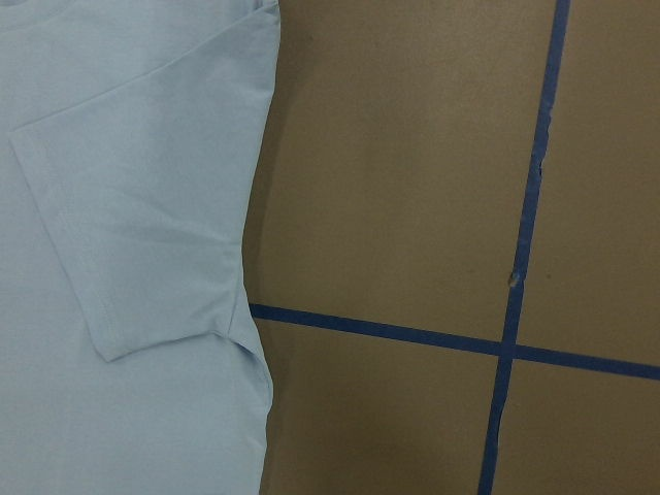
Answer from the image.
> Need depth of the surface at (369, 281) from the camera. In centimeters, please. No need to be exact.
approximately 34 cm
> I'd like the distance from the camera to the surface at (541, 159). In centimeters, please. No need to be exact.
approximately 34 cm
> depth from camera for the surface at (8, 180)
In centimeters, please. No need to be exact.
approximately 35 cm
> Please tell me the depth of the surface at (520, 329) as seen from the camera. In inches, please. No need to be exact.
approximately 13 in
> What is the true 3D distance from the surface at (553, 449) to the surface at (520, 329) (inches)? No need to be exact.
approximately 3 in
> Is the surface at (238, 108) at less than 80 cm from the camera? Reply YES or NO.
YES
